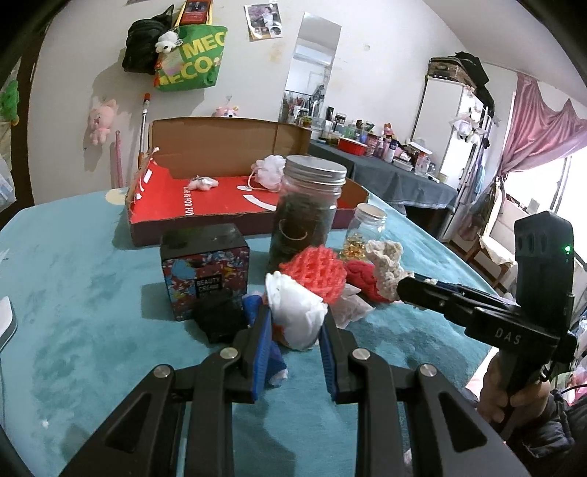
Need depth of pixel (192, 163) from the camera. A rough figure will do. 17in.
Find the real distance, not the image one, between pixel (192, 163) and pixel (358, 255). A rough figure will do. 15in.
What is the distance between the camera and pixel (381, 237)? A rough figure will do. 15in.
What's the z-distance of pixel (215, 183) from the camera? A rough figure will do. 16in.
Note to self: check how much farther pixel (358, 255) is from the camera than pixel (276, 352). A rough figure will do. 5in.
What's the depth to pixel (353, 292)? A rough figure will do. 9in.
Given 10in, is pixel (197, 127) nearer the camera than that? No.
